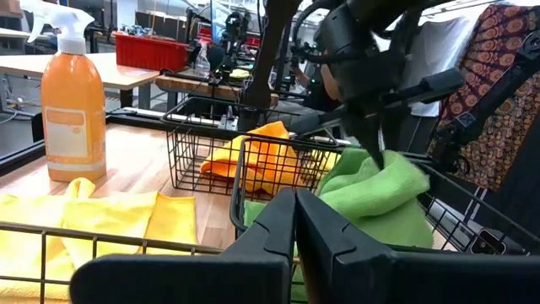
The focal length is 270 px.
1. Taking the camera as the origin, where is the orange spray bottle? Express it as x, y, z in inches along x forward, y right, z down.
(15.4, -11.4, -4.0)
